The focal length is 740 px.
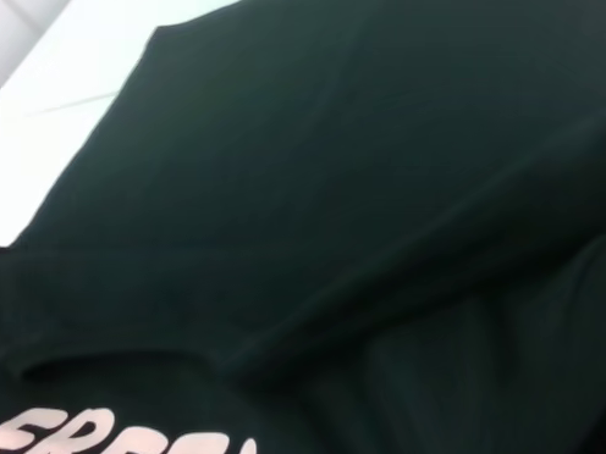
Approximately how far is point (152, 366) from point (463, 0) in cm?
26.6

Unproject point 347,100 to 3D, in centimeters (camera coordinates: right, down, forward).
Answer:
(2.6, -7.3, 42.4)

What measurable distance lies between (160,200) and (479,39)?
0.21 m

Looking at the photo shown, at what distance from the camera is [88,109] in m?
0.68

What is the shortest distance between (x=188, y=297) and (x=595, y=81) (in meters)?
0.22

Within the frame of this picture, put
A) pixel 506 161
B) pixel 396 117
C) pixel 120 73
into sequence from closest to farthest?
pixel 506 161 < pixel 396 117 < pixel 120 73

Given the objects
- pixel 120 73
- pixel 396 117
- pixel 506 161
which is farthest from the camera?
pixel 120 73

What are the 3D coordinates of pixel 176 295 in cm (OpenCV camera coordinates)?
(-6.6, 3.6, 39.0)

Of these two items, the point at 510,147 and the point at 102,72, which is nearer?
the point at 510,147

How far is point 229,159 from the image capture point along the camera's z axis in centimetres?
45.4

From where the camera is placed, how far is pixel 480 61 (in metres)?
0.39

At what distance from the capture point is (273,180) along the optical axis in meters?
0.41

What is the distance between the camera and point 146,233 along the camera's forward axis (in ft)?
1.48

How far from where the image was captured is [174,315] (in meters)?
0.38

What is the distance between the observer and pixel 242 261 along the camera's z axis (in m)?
0.38

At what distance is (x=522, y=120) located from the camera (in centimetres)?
34.1

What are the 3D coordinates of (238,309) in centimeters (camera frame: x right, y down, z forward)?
(-3.1, 4.0, 35.9)

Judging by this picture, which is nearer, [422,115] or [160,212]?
[422,115]

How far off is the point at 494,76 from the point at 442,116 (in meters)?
0.03

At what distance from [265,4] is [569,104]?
0.30 m

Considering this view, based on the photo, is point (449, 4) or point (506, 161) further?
point (449, 4)

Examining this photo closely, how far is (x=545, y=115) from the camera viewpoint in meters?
0.33

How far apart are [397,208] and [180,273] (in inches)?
4.94
